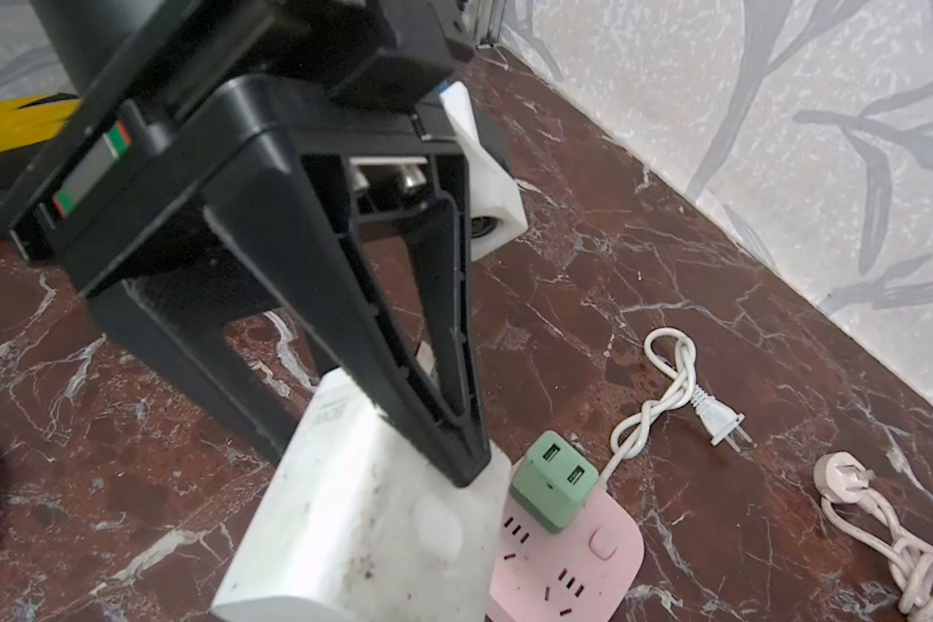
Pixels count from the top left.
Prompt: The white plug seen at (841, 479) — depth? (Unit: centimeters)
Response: 43

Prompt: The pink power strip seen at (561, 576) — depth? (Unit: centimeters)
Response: 33

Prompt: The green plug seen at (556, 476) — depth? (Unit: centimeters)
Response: 31

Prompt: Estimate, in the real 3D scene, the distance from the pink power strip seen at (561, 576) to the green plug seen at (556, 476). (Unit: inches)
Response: 2

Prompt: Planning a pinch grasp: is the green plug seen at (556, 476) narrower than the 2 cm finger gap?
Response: no

